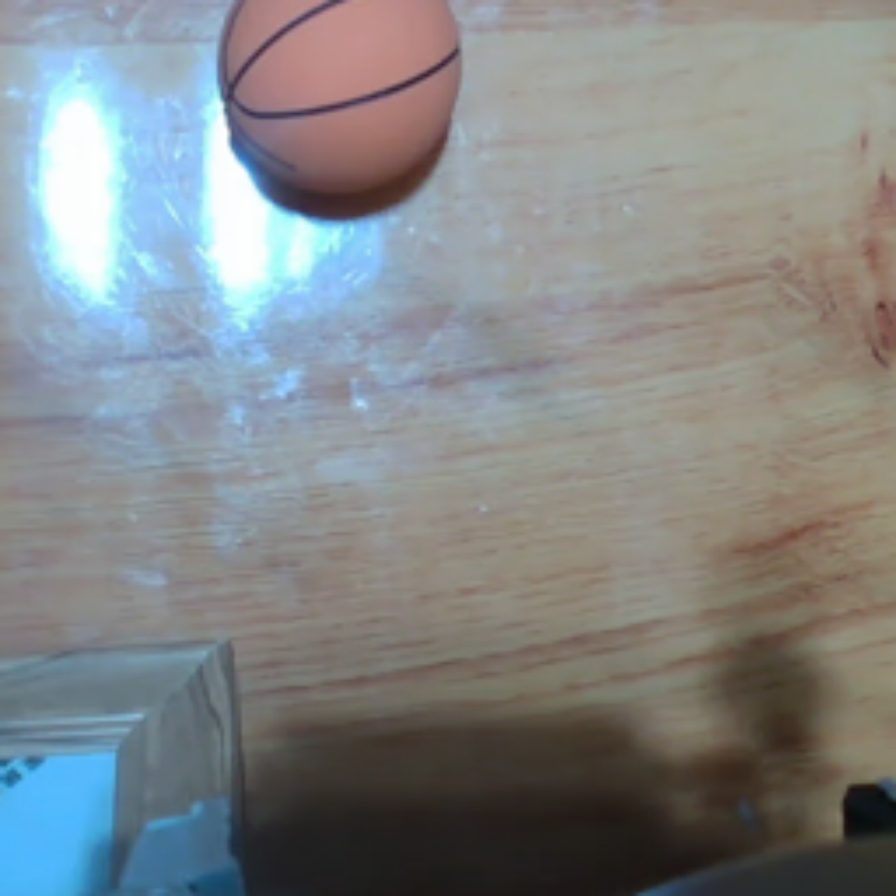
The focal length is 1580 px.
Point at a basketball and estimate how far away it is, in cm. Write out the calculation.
Pixel: (344, 54)
Endpoints: (218, 66), (460, 66)
Span in the image = 460 - 218 = 242 px
True span ≈ 5.7 cm
Distance = focal length × true span / span in the image = 1580 × 5.7 / 242 = 37.2 cm
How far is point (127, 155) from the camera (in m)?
0.422
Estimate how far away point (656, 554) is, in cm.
42.4
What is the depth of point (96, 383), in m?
0.424
